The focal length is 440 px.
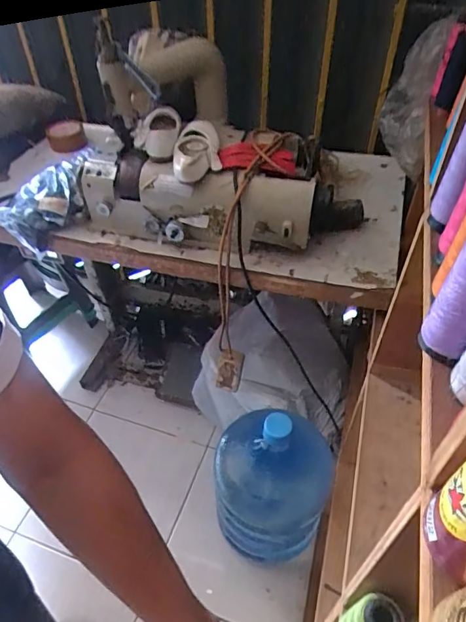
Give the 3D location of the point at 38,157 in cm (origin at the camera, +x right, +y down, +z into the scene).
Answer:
(-49.3, -38.8, 111.5)

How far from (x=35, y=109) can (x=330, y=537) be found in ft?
3.94

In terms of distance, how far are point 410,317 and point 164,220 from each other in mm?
483

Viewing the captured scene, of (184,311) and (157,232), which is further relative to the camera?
(184,311)

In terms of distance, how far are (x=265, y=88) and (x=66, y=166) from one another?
21.12 inches

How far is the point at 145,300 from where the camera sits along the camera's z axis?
157.5 cm

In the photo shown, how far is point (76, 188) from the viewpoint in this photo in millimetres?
884

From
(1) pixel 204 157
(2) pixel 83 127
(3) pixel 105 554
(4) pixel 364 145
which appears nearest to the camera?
(3) pixel 105 554

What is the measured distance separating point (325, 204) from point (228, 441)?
0.56m

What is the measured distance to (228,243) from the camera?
0.83m

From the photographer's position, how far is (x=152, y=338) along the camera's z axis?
1.52m

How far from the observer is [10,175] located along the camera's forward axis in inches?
40.95

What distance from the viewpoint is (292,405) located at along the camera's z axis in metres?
1.12

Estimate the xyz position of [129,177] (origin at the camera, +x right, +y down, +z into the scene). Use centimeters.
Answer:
(-19.8, -25.4, 84.0)

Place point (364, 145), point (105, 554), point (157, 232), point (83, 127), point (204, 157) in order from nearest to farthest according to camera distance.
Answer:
point (105, 554), point (204, 157), point (157, 232), point (83, 127), point (364, 145)

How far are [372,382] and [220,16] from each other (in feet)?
3.69

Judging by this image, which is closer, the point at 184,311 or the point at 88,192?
the point at 88,192

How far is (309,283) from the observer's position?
2.610 feet

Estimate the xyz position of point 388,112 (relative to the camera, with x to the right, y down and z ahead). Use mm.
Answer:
(292, -373, 828)

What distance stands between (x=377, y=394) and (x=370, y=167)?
22.32 inches

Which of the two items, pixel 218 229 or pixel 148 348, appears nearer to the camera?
pixel 218 229

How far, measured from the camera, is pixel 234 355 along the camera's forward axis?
1025 millimetres

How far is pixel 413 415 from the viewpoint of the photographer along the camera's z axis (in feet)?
2.20
